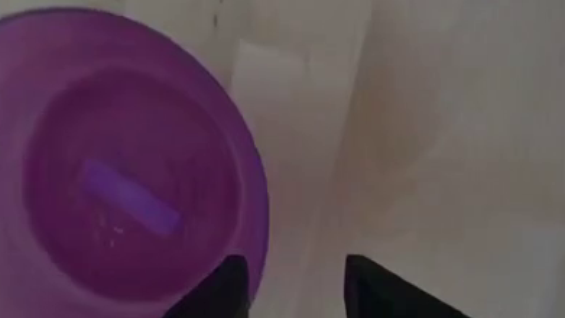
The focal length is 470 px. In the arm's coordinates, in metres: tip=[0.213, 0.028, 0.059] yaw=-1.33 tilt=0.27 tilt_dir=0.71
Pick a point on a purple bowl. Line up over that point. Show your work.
Purple bowl: pixel (82, 188)
Going straight down, the gripper lands at: (309, 223)
Gap right in the image ≈ -0.088 m
Gap up in the image ≈ 0.012 m
Image right, in the arm's axes = (cos(yaw), sin(yaw)) = (cos(-1.33), sin(-1.33)) = (0.238, -0.971)
Image up, in the arm's axes = (-sin(yaw), cos(yaw)) = (0.971, 0.238)
Move = gap right × image right + gap up × image up = -0.088 × (0.238, -0.971) + 0.012 × (0.971, 0.238) = (-0.009, 0.088) m
Goal = tip + move = (0.213, 0.028) + (-0.009, 0.088) = (0.204, 0.116) m
Length of the move = √((-0.009)² + 0.088²) = 0.088 m
Lined up before the move (within 0.02 m)? 0.088 ≥ 0.02, so no
